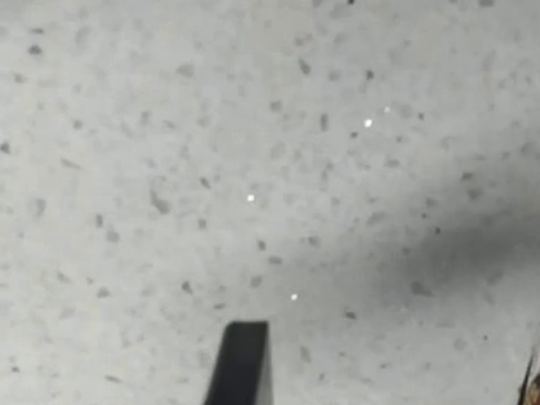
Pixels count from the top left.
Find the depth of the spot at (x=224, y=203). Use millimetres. 189 millimetres
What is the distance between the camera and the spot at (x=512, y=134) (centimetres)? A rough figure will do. 18 centimetres
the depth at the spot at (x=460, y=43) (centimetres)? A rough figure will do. 17 centimetres
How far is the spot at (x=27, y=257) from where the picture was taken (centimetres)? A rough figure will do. 20 centimetres
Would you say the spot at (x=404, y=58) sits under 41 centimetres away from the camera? yes
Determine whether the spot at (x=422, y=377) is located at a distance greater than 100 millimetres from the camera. yes
